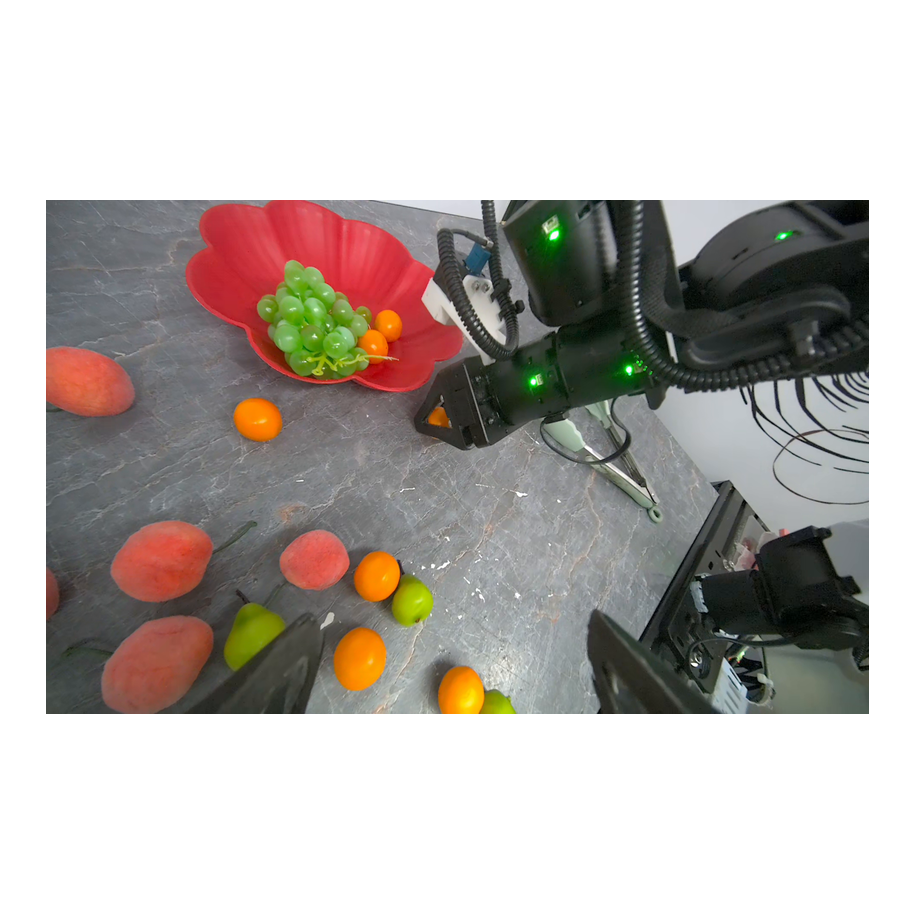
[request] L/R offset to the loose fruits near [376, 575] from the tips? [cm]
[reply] 5 cm left
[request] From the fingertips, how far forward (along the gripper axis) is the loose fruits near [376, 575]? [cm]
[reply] around 9 cm
